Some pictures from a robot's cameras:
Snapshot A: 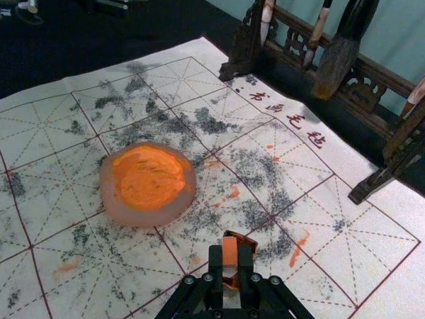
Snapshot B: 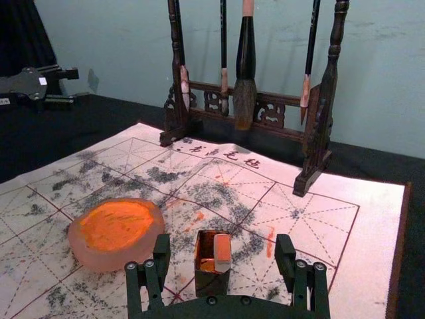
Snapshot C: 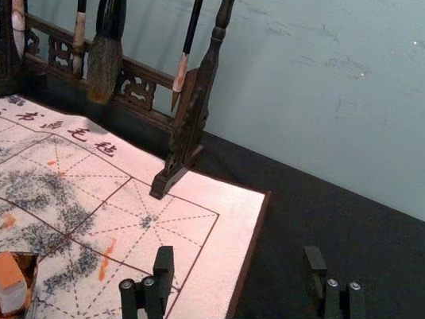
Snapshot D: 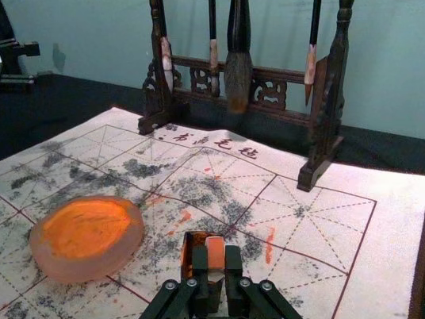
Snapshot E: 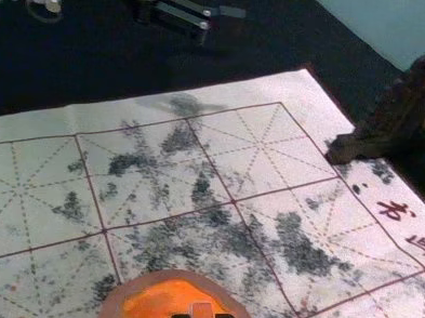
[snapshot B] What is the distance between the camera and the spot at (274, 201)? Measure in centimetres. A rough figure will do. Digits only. 31
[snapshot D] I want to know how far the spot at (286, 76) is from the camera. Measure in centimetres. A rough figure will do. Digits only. 33
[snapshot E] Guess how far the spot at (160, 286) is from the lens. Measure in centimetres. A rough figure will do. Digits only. 24
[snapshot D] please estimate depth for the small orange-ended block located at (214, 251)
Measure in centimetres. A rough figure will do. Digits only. 15
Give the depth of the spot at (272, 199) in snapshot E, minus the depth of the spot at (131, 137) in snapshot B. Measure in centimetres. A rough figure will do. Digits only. -18
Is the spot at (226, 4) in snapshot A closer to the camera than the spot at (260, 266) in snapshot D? nope
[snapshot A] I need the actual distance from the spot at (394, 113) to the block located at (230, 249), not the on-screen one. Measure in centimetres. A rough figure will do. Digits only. 35
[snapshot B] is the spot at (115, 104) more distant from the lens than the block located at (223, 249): yep
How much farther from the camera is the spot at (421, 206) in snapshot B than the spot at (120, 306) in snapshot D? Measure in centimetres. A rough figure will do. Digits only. 7
